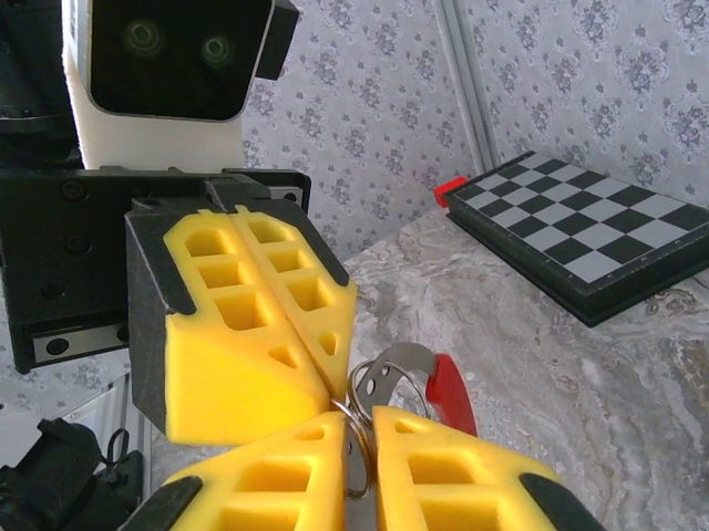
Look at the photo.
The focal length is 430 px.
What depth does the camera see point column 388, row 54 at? 28.5 inches
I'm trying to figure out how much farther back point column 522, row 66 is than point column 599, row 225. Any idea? 6.6 inches
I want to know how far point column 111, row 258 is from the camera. 5.0 inches
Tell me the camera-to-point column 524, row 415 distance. 15.5 inches
